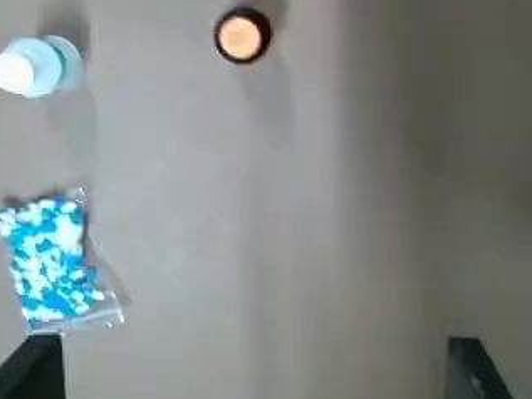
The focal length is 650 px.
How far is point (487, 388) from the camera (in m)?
0.115
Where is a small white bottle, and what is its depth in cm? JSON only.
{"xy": [36, 66], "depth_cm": 49.1}
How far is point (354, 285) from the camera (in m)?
0.616
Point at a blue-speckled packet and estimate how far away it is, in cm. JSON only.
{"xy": [49, 257], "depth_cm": 59.5}
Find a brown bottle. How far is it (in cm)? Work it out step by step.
Pixel: (242, 34)
Edge pixels: (223, 15), (262, 54)
Size in pixels = √((262 − 223)² + (54 − 15)²) = 55 px
Physical size ≈ 4.2 cm
Distance = focal length × physical size / size in pixels = 650 × 4.2 / 55 = 49.6 cm
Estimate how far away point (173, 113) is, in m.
0.582
